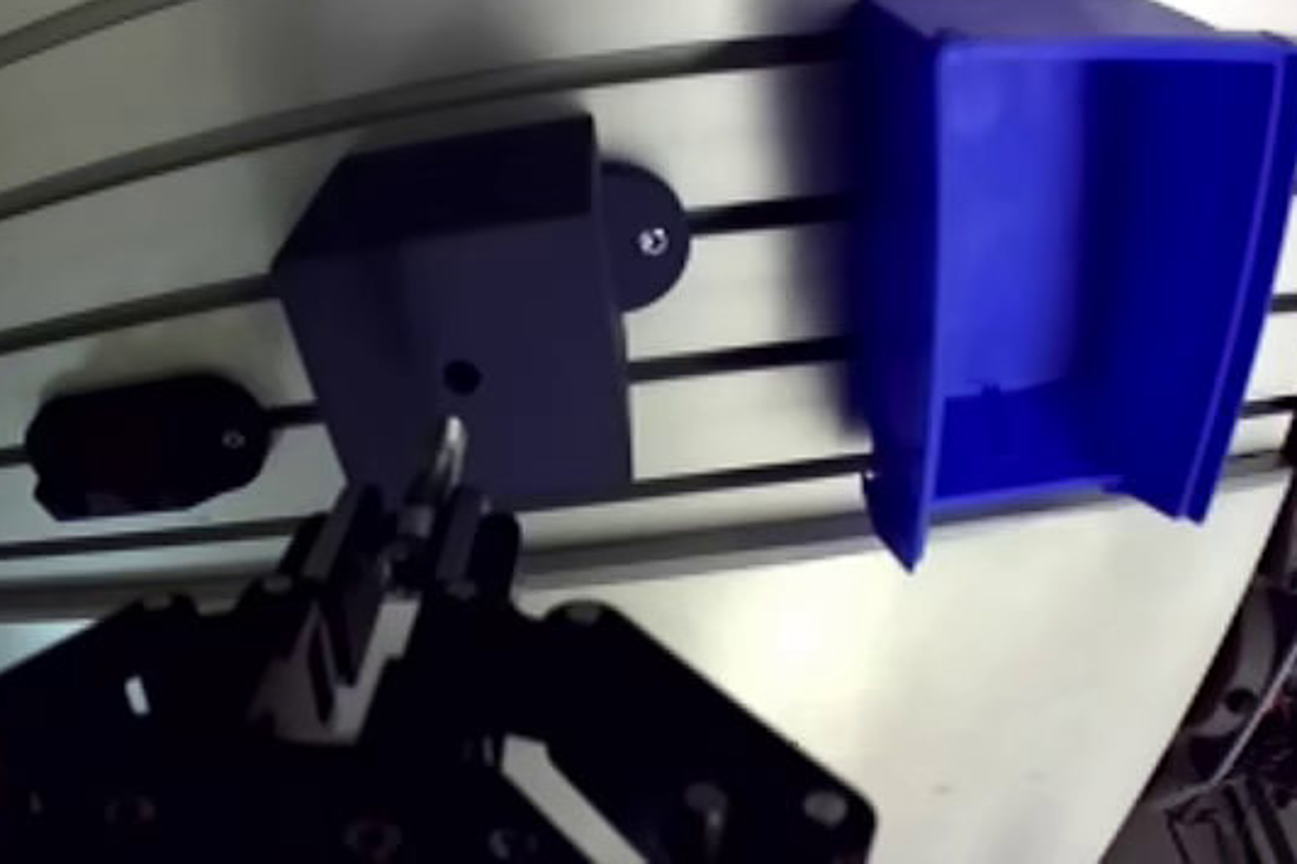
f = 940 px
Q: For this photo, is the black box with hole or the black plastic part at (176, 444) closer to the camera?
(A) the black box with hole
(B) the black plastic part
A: A
